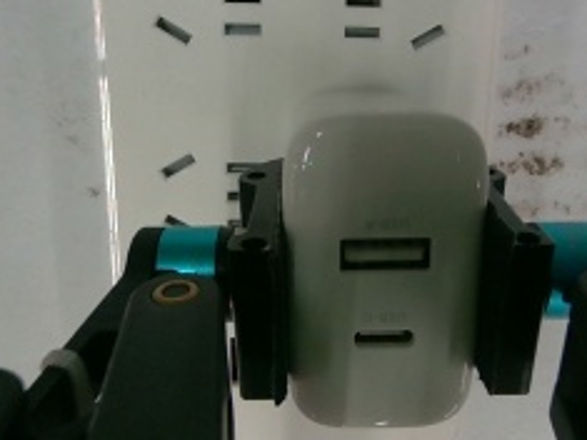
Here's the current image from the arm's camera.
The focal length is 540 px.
pixel of the white USB charger:
(x=385, y=176)
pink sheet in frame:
N
